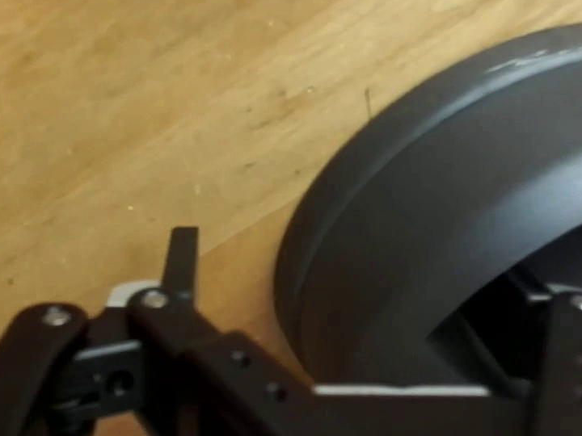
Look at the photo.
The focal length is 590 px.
Of pixel <356, 115> and the desk at <17, 102>, the one in front from the camera's view is the desk at <17, 102>.
Pixel <207, 136> lies at roughly 16.4 cm from the camera.
The distance between the lens and pixel <336, 38> is 15.8 cm.
The camera is separated from pixel <280, 181> by 18.3 cm.
Straight-line distance, the desk at <17, 102> to pixel <499, 379>: 14.0 cm.
